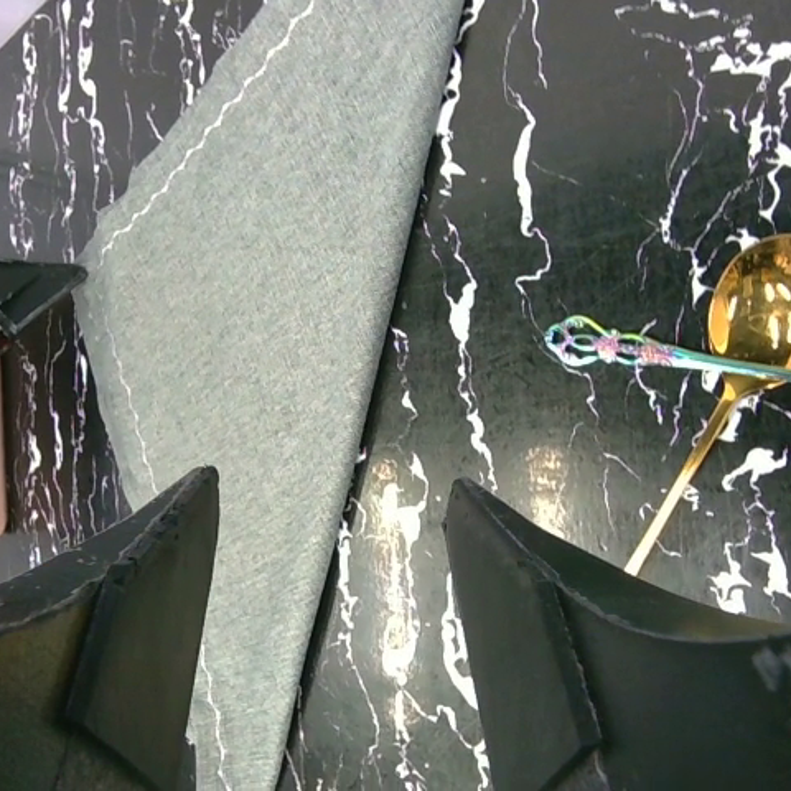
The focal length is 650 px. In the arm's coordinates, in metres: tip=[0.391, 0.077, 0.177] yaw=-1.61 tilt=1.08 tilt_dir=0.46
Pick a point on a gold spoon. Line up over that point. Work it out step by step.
Gold spoon: at (781, 304)
Going straight down, the gripper lands at: (588, 452)
Gap right in the image: about 0.073 m
Gap up in the image: about 0.051 m
Image right, in the arm's axes = (cos(yaw), sin(yaw)) = (cos(-1.61), sin(-1.61)) = (-0.039, -0.999)
Image up, in the arm's axes = (-sin(yaw), cos(yaw)) = (0.999, -0.039)
Move = gap right * image right + gap up * image up = 0.073 * (-0.039, -0.999) + 0.051 * (0.999, -0.039) = (0.048, -0.075) m
Goal = tip + move = (0.391, 0.077) + (0.048, -0.075) = (0.439, 0.002) m
Distance to move = sqrt(0.048^2 + (-0.075)^2) = 0.089 m
Lined up before the move (within 0.02 m)? 0.089 >= 0.02, so no
